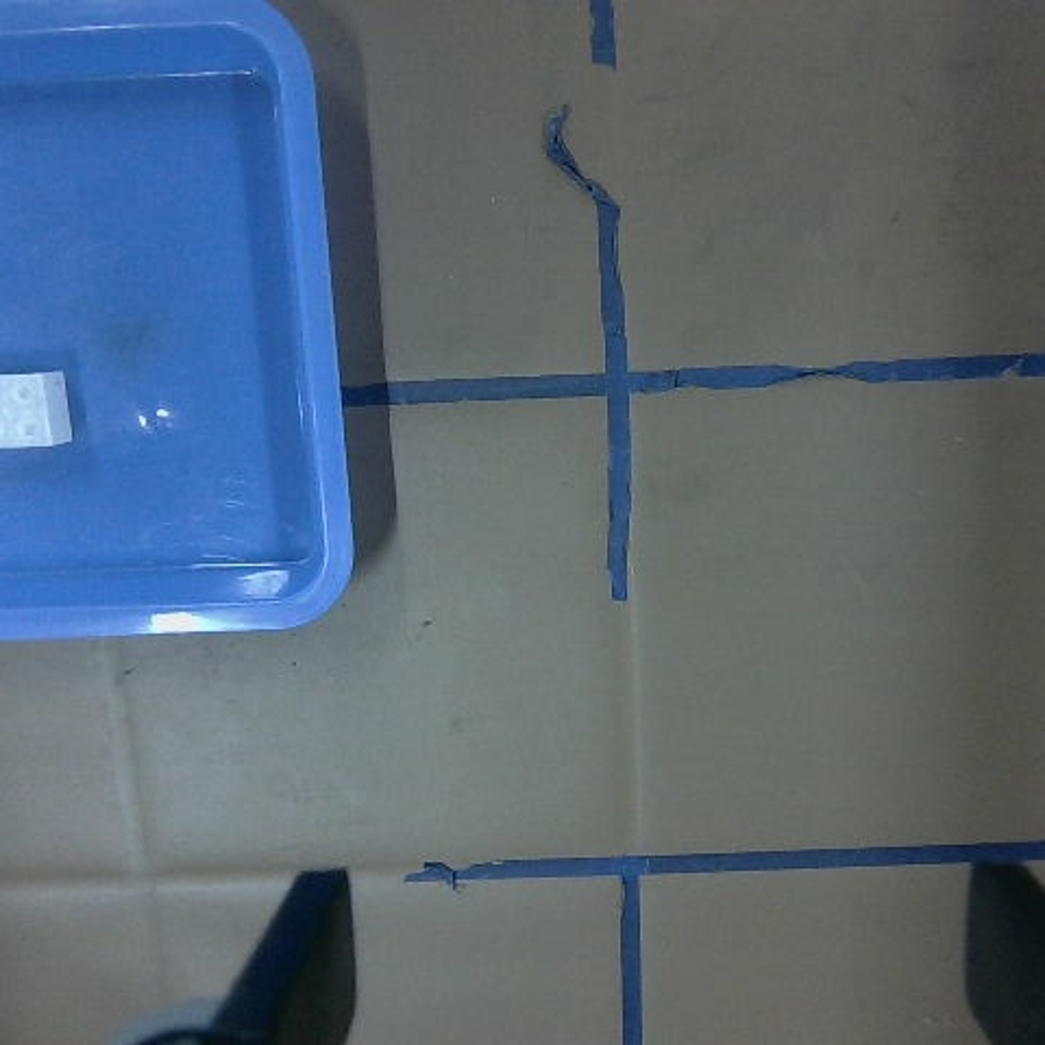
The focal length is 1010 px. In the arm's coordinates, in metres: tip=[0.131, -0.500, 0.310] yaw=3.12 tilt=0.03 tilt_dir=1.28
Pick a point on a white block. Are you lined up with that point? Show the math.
White block: at (1, 412)
Where the gripper would land: (611, 553)
Gap right in the image ≈ -0.269 m
Gap up in the image ≈ 0.072 m
Image right, in the arm's axes = (cos(yaw), sin(yaw)) = (cos(3.12), sin(3.12)) = (-1.000, 0.022)
Image up, in the arm's axes = (-sin(yaw), cos(yaw)) = (-0.022, -1.000)
Move = gap right × image right + gap up × image up = -0.269 × (-1.000, 0.022) + 0.072 × (-0.022, -1.000) = (0.267, -0.078) m
Target = tip + move = (0.131, -0.500) + (0.267, -0.078) = (0.398, -0.578) m
Length of the move = √(0.267² + (-0.078)²) = 0.278 m
Lined up (within 0.02 m)? 0.278 ≥ 0.02, so no
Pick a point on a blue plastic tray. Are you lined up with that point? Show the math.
Blue plastic tray: at (103, 179)
Where the gripper would land: (611, 553)
Gap right in the image ≈ -0.220 m
Gap up in the image ≈ 0.173 m
Image right, in the arm's axes = (cos(yaw), sin(yaw)) = (cos(3.12), sin(3.12)) = (-1.000, 0.022)
Image up, in the arm's axes = (-sin(yaw), cos(yaw)) = (-0.022, -1.000)
Move = gap right × image right + gap up × image up = -0.220 × (-1.000, 0.022) + 0.173 × (-0.022, -1.000) = (0.216, -0.178) m
Target = tip + move = (0.131, -0.500) + (0.216, -0.178) = (0.347, -0.678) m
Length of the move = √(0.216² + (-0.178)²) = 0.280 m
Lined up (within 0.02 m)? 0.280 ≥ 0.02, so no
